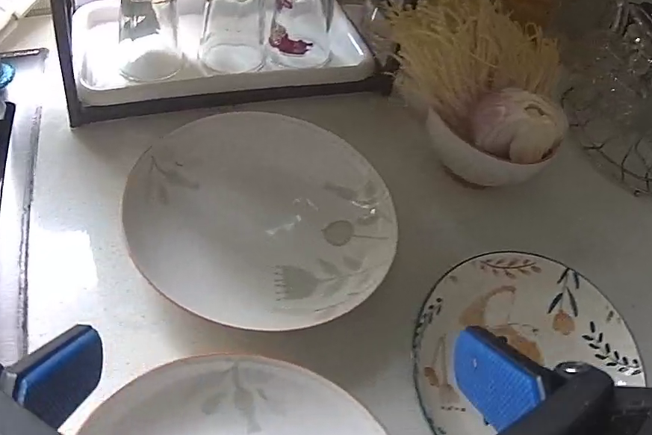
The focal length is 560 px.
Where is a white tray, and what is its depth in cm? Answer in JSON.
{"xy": [95, 20], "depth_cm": 53.0}
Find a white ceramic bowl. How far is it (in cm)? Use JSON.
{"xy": [461, 159], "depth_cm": 41.7}
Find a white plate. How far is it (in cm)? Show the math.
Location: (258, 220)
Endpoints: (122, 221), (396, 221)
Span in pixels = 396 - 122 = 274 px
True span ~ 18.6 cm
Depth = focal length * true span / span in pixels = 560 * 18.6 / 274 = 38.0 cm
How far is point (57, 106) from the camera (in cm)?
46.2
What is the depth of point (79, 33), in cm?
49.7
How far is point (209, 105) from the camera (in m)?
0.48
